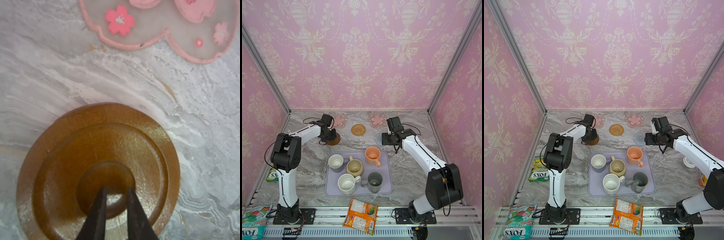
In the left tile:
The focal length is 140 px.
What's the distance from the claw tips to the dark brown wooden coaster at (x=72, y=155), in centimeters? The distance separating the dark brown wooden coaster at (x=72, y=155) from the fingertips is 4.1 cm.
